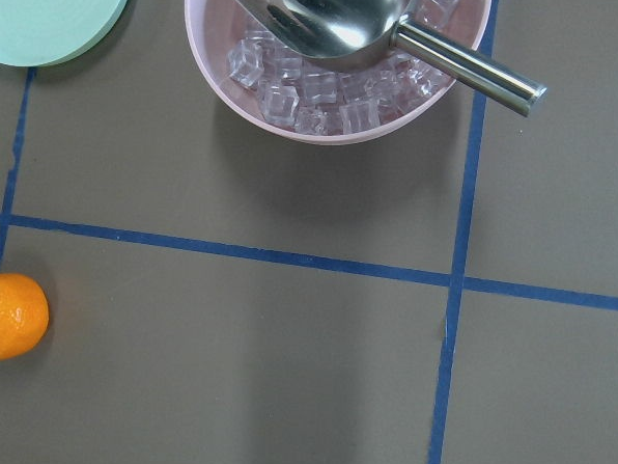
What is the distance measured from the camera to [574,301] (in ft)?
1.188

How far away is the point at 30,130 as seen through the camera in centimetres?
44.5

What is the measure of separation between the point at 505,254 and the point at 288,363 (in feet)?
0.634

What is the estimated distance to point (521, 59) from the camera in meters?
0.383

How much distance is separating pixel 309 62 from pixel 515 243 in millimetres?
208

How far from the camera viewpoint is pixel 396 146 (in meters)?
0.392

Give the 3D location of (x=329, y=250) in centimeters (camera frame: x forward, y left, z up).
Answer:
(39.4, -1.7, -1.5)

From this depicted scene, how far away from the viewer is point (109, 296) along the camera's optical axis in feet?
1.377

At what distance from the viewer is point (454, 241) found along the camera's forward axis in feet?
1.244

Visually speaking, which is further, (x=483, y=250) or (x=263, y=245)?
(x=263, y=245)

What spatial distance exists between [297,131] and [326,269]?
115mm

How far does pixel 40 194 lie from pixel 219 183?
168 millimetres

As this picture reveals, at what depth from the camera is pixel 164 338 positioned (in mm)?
409

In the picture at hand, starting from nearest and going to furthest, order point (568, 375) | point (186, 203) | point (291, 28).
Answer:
point (291, 28), point (568, 375), point (186, 203)

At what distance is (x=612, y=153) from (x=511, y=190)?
0.080 m

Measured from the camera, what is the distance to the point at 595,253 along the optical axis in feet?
1.190

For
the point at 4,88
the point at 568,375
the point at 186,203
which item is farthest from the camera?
the point at 4,88

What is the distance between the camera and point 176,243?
0.414 m

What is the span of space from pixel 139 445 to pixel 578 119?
445mm

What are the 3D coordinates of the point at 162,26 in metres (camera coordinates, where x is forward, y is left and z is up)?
(0.433, 0.132, 0.184)

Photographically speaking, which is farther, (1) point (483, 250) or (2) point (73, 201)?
(2) point (73, 201)

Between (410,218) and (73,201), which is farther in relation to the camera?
(73,201)

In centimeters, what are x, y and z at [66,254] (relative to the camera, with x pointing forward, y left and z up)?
(42.9, 21.5, -2.0)
